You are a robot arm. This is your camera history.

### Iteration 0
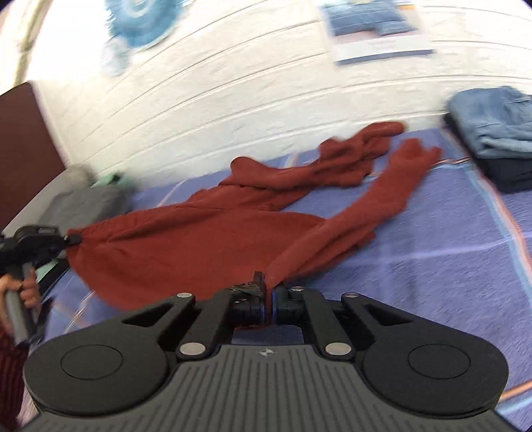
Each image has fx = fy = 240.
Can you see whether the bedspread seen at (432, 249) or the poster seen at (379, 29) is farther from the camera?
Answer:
poster
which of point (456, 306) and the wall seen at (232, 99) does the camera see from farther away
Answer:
wall seen at (232, 99)
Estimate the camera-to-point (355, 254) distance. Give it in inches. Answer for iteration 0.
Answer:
9.2

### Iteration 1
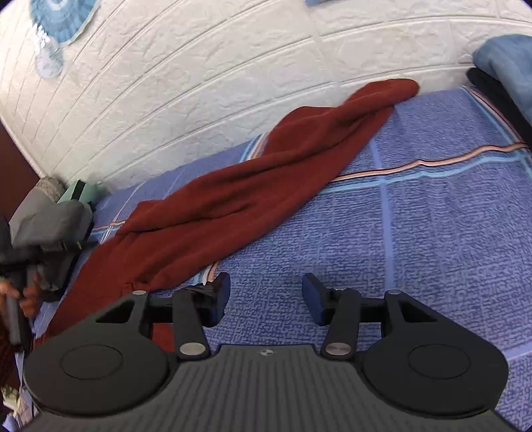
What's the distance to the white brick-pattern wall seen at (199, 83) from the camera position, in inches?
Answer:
13.6
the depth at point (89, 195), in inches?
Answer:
23.1

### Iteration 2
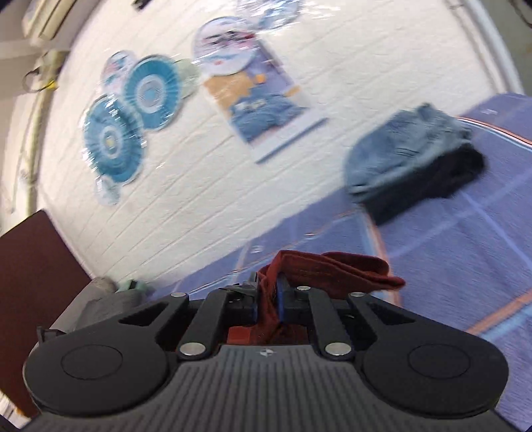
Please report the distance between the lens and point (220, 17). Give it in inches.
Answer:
16.4
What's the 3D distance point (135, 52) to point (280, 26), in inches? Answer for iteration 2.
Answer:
15.7
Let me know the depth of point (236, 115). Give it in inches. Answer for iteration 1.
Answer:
15.1
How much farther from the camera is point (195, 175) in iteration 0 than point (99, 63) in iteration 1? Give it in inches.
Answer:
14.0
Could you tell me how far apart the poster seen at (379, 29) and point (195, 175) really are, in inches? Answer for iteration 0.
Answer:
23.2
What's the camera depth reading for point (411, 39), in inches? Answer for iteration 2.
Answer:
14.3
